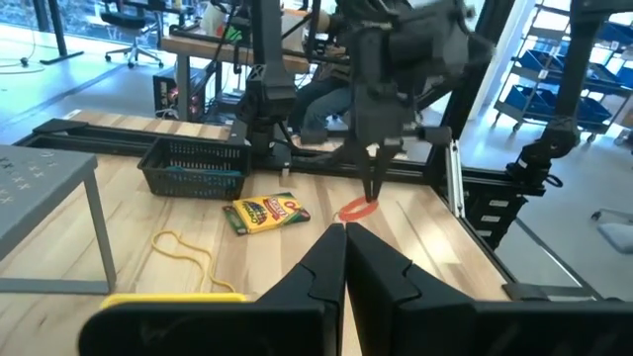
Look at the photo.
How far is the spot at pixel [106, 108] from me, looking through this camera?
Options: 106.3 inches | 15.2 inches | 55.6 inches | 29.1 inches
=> 106.3 inches
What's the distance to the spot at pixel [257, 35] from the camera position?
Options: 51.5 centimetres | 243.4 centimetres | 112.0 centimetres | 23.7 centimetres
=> 51.5 centimetres
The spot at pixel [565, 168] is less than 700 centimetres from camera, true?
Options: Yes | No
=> Yes
